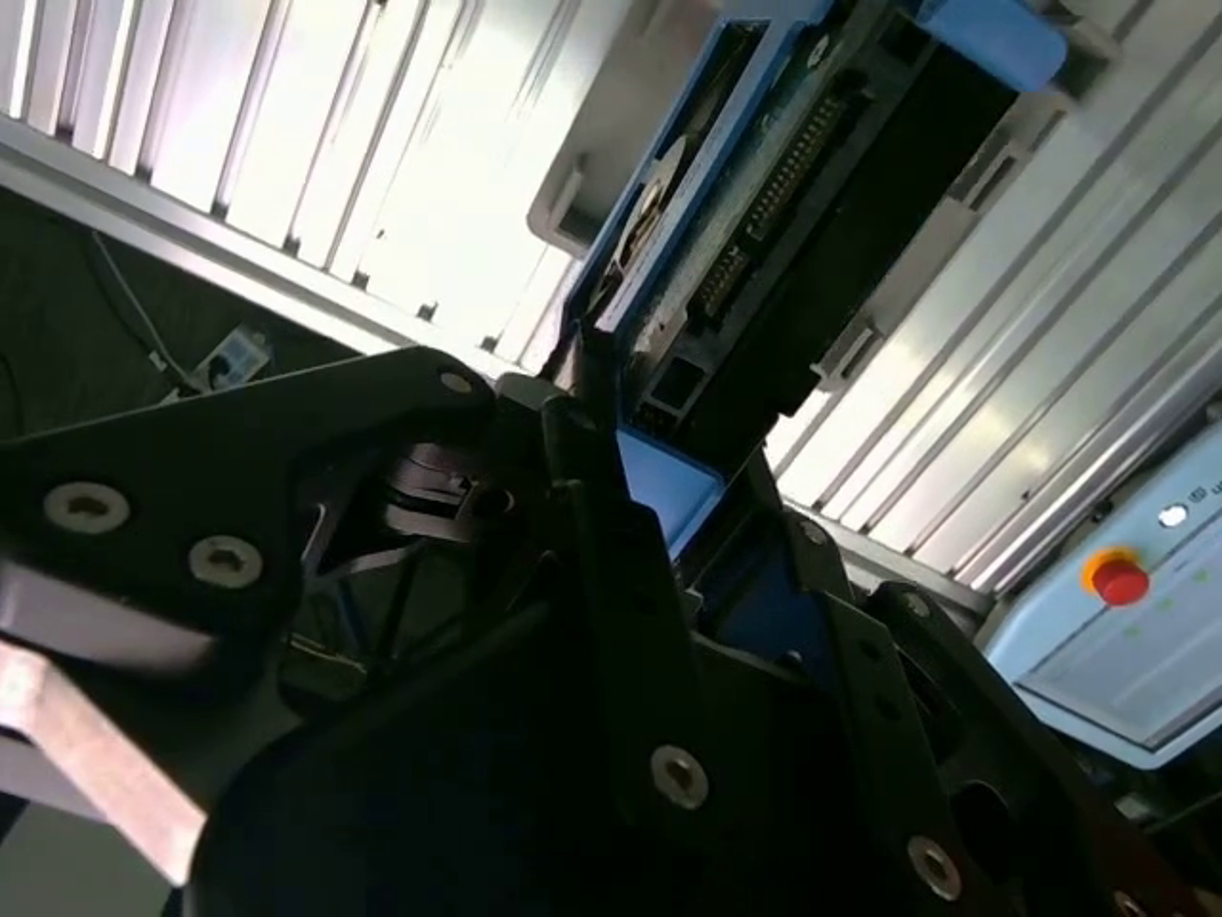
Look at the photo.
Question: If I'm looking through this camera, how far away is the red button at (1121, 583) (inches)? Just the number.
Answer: 18.4

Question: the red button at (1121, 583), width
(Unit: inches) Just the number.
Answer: 1.2

